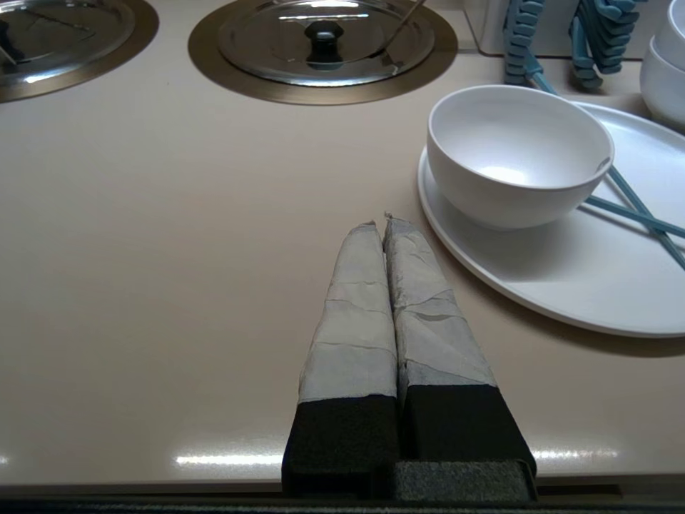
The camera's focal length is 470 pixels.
(1) What depth would a depth sensor at the camera report for the white bowl located at [515, 153]?
(A) 0.34 metres
(B) 0.22 metres
Solution: A
(2) the white plate located at [633, 285] further than 0.16 metres from cam
(A) No
(B) Yes
Solution: B
(3) closer one? the surface at [610, 200] / the surface at [394, 141]
(A) the surface at [610, 200]
(B) the surface at [394, 141]
Solution: A
(4) How far into the scene is the surface at [175, 327], counting from the camera?
(A) 0.06 metres
(B) 0.28 metres
(C) 0.13 metres
Solution: B
(5) Give me the direct distance from the white bowl located at [515, 153] to the surface at [220, 203].
(A) 0.37 metres
(B) 0.22 metres
Solution: B
